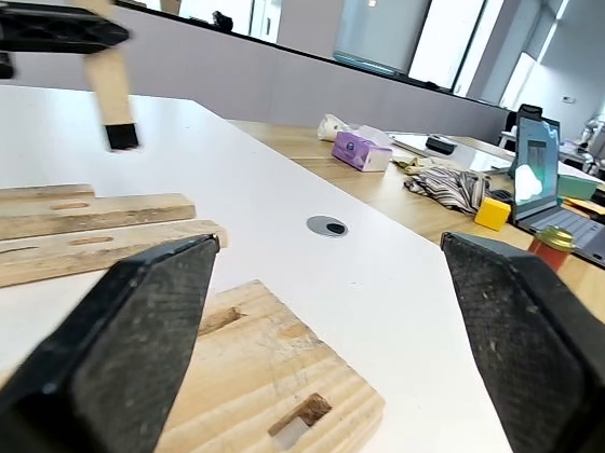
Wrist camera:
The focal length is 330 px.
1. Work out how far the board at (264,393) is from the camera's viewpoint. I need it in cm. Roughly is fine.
19 centimetres
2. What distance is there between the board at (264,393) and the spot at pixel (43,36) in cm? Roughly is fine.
27 centimetres
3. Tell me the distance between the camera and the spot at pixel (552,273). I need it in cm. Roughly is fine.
6 centimetres
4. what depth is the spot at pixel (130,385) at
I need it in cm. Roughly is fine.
6 centimetres
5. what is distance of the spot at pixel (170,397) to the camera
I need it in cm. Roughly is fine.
7 centimetres
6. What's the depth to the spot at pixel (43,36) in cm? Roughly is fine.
23 centimetres
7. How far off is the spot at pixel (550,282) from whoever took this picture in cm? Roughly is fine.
6 centimetres
